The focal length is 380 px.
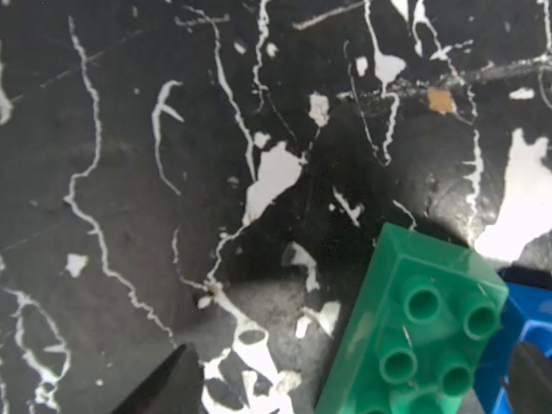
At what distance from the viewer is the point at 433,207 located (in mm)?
104

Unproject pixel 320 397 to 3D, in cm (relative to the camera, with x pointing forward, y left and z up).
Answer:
(12.7, -1.5, -5.4)

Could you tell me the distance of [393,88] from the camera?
94 mm

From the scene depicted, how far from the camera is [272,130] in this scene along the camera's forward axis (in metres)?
0.101

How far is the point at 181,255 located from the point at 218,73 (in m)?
0.047

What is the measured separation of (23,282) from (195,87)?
0.067 m

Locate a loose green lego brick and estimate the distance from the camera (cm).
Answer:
[409, 365], 9.4 cm

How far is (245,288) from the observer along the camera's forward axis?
116 mm

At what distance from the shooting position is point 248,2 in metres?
0.091

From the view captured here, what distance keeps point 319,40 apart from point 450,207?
57mm

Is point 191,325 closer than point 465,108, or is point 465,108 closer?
point 465,108

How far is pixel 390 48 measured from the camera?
0.091 meters

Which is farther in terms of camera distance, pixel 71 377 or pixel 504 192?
pixel 71 377

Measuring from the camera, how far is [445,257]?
9.5 cm

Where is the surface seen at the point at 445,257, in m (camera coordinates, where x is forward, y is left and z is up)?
(0.095, -0.044, -0.012)

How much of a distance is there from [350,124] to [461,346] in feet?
0.198

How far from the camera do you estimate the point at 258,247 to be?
0.112 metres
